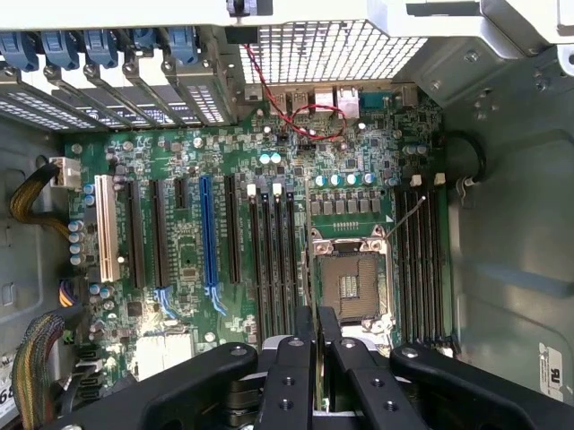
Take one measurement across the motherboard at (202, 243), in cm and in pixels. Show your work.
Real size ≈ 32.0 cm
Opposite edges: (71, 260), (445, 214)
Size in the image = sqrt((445 - 71)^2 + (260 - 214)^2) = 377 px
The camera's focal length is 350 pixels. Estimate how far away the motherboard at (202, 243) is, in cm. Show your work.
Depth = focal length * real size / size in the image = 350 * 32.0 / 377 = 29.7 cm
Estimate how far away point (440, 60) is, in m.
0.214
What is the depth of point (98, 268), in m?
0.292
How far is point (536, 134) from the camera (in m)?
0.200
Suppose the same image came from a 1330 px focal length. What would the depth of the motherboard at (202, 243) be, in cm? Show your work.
Depth = focal length * real size / size in the image = 1330 * 32.0 / 377 = 112.9 cm
